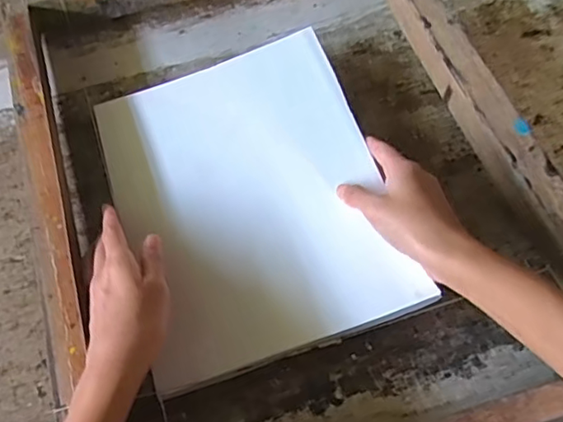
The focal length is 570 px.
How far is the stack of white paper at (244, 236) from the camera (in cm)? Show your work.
Edge pixels: (200, 70), (303, 348)
True size: about 24.5 cm
Apparent size = sqrt((303 - 200)^2 + (348 - 70)^2) = 296 px
Depth = focal length * true size / apparent size = 570 * 24.5 / 296 = 47.2 cm
